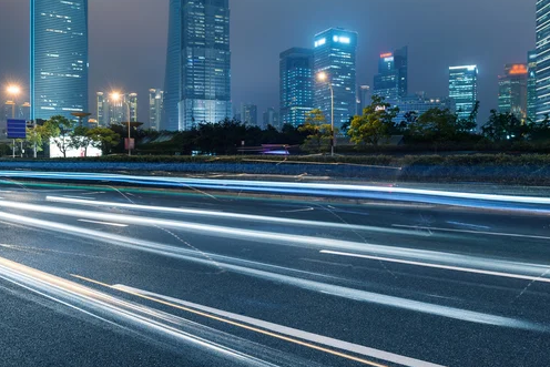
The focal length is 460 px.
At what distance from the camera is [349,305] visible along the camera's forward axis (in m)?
5.96

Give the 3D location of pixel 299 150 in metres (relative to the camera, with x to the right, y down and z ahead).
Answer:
(3.66, -4.83, 66.46)

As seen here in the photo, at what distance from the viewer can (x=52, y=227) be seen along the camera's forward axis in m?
12.9

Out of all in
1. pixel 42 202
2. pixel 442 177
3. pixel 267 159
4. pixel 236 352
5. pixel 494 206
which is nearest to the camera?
pixel 236 352

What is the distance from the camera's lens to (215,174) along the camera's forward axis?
33935mm

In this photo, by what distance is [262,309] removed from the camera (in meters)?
5.83

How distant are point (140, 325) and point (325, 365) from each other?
2381 millimetres

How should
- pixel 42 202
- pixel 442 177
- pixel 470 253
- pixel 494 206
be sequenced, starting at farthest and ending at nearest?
pixel 442 177
pixel 42 202
pixel 494 206
pixel 470 253

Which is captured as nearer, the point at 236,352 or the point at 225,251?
the point at 236,352

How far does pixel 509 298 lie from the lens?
6098 mm

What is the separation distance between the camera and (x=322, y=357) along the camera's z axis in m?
4.39

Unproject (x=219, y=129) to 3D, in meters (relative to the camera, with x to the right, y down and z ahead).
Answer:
(-9.02, -8.76, 74.43)

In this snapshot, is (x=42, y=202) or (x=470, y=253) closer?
(x=470, y=253)

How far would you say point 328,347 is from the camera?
4607 mm

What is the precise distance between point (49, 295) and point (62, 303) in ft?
1.65

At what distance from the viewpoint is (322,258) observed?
28.7 ft

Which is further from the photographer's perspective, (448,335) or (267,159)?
(267,159)

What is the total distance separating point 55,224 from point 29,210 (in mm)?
4427

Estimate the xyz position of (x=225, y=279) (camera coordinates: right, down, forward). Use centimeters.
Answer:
(-79, 156, 736)

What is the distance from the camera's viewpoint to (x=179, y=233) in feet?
39.0

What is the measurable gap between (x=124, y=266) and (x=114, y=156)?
133ft

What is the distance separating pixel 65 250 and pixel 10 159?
50.3 metres

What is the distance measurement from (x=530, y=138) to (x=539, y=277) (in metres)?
64.1
